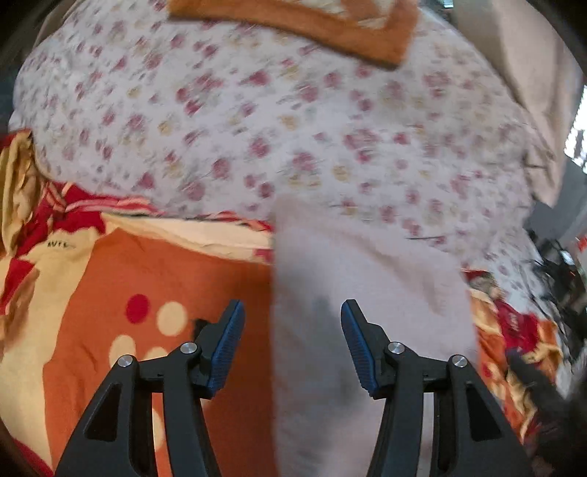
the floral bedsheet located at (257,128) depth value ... 27 cm
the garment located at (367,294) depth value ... 18 cm
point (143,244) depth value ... 23 cm
